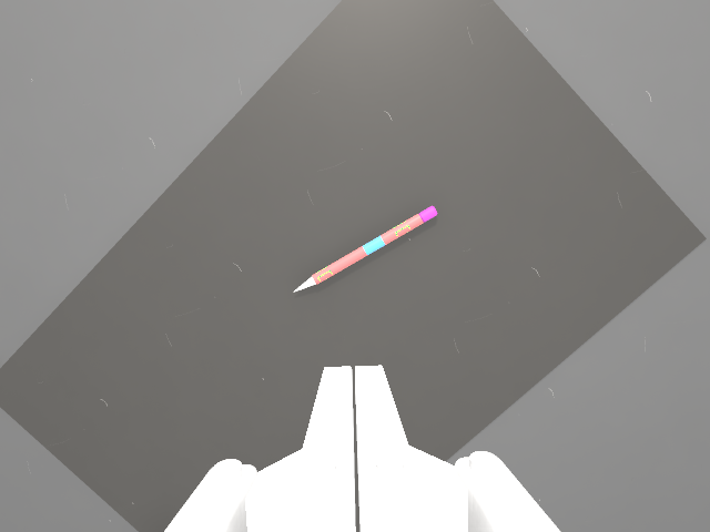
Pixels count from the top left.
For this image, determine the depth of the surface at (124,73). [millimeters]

Roughly 365 millimetres from the viewpoint.

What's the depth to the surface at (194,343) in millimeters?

Roughly 395 millimetres from the viewpoint.

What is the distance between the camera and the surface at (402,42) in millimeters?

Approximately 352 millimetres.

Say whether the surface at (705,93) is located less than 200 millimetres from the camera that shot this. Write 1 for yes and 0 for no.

0

